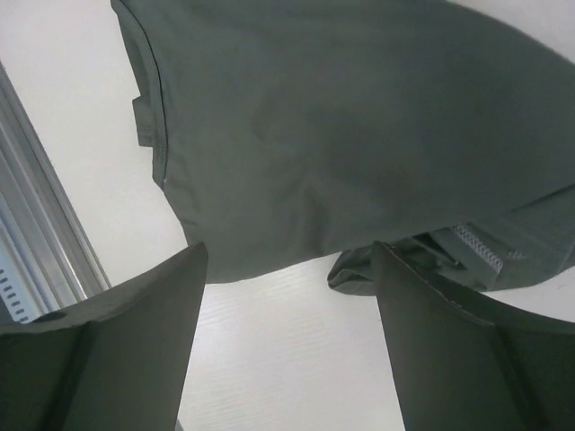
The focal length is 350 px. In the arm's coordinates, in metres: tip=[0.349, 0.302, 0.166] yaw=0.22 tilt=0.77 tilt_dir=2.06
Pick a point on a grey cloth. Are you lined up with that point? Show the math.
Grey cloth: pixel (316, 127)
Where the gripper would land, going straight down: (332, 212)
Offset right in the picture ≈ -0.016 m
Offset up in the picture ≈ 0.072 m
Picture right, in the arm's axes = (cos(yaw), sin(yaw)) = (cos(0.22), sin(0.22)) = (0.976, 0.218)
Picture up, in the arm's axes = (-sin(yaw), cos(yaw)) = (-0.218, 0.976)
Move = offset right · picture right + offset up · picture up = -0.016 · (0.976, 0.218) + 0.072 · (-0.218, 0.976) = (-0.031, 0.067) m
New position = tip + move = (0.349, 0.302) + (-0.031, 0.067) = (0.318, 0.369) m
Distance to move = √((-0.031)² + 0.067²) = 0.074 m
Lined up (within 0.02 m)? 0.074 ≥ 0.02, so no
